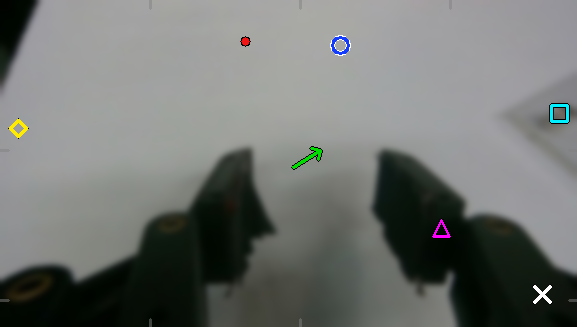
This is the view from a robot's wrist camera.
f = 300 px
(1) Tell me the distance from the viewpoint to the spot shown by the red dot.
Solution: About 17.7 centimetres.
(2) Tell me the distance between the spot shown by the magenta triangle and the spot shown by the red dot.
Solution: About 15.2 centimetres.
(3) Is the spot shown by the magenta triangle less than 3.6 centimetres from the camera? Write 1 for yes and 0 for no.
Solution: 0
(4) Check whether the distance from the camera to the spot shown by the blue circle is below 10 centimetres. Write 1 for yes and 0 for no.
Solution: 0
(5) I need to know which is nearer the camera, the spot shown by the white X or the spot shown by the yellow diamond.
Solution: The spot shown by the white X.
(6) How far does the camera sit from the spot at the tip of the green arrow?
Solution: About 13.8 centimetres.
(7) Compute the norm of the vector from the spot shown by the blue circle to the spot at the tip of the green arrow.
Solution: About 7.6 centimetres.
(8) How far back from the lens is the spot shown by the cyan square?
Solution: About 15.0 centimetres.
